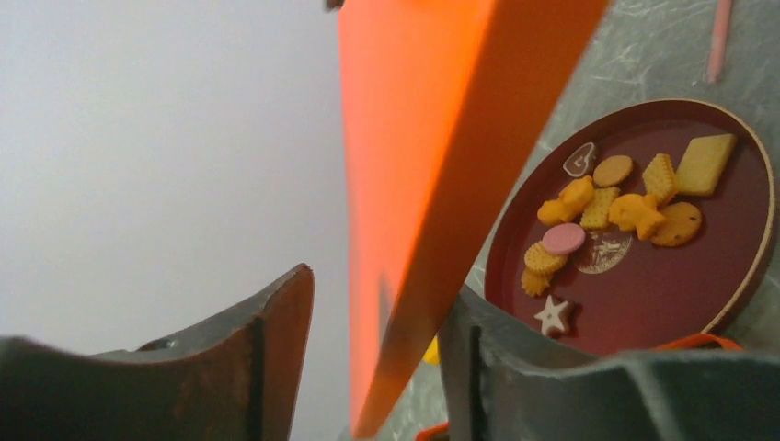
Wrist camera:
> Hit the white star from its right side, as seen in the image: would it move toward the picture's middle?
yes
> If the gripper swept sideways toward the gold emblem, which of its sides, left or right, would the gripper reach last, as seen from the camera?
right
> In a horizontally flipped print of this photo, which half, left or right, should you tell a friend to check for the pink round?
left
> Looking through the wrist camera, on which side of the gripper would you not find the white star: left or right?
left
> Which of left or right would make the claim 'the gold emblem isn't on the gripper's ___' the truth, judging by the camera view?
left
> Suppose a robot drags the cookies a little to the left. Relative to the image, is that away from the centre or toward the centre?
toward the centre
